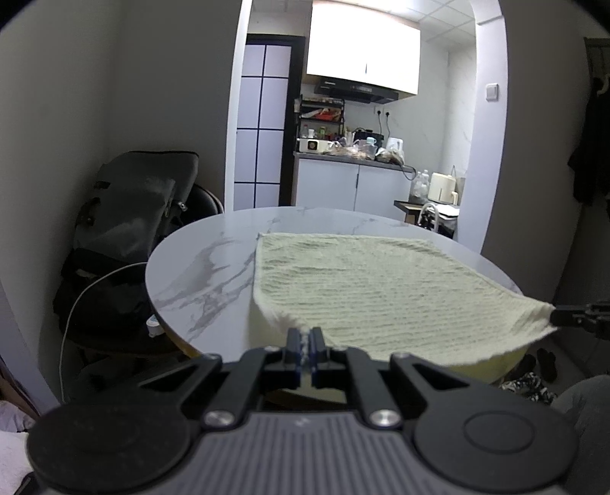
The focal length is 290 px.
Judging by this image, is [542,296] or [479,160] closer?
[479,160]

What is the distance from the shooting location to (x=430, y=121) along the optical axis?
8.024 ft

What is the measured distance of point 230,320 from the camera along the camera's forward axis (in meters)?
0.24

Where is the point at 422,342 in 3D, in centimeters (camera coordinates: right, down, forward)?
(10.5, 6.4, 22.5)

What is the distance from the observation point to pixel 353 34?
1.72 m

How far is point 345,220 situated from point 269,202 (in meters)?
2.27

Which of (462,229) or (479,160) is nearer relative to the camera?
(479,160)

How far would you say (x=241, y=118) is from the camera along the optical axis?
236.5cm

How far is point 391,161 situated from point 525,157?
1295 mm

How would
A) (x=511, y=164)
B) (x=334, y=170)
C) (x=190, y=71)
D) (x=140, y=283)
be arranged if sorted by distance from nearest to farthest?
1. (x=140, y=283)
2. (x=190, y=71)
3. (x=511, y=164)
4. (x=334, y=170)

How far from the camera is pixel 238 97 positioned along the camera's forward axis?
1000 mm

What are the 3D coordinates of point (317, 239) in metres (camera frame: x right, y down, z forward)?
(0.024, -0.046, 0.437)

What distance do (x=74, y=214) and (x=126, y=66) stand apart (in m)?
0.59

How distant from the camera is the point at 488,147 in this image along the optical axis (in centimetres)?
104.8

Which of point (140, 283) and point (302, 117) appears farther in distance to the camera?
point (302, 117)

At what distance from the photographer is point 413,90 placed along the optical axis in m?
1.96

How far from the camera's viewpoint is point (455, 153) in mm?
2359

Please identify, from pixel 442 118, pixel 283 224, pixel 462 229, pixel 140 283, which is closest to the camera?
pixel 283 224

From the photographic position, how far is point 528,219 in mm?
1107

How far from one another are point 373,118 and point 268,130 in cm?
103.0

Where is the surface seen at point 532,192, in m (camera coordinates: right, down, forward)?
(1.176, -0.392, 1.044)

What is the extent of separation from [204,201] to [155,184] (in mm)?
178

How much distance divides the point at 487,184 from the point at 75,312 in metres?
1.65
